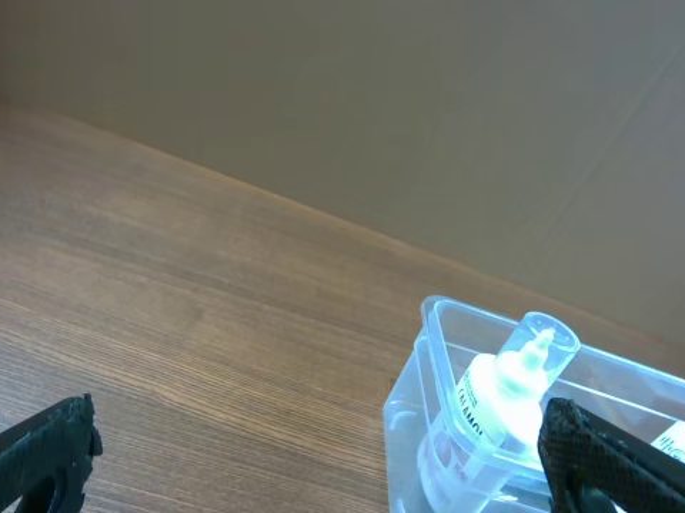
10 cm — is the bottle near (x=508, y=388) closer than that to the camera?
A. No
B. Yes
A. No

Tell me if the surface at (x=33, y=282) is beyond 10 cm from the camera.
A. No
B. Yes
B. Yes

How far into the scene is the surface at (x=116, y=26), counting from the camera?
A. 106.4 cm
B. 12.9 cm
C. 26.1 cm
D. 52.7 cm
D. 52.7 cm

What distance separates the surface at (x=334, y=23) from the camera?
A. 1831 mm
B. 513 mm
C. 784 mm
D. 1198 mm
B. 513 mm

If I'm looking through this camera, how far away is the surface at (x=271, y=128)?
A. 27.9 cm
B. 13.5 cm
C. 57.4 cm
C. 57.4 cm

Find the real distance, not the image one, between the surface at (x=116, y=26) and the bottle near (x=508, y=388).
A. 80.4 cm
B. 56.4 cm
B. 56.4 cm

